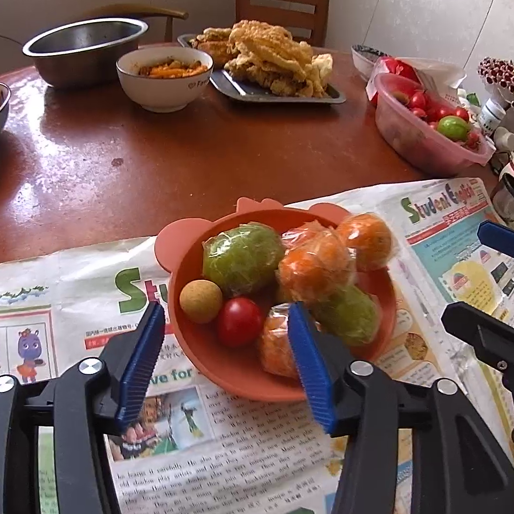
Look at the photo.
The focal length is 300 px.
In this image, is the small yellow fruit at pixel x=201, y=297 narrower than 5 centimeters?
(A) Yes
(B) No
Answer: A
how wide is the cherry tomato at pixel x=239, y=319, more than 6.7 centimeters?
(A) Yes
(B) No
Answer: B
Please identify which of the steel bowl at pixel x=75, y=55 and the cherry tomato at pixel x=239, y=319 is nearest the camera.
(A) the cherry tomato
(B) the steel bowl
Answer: A
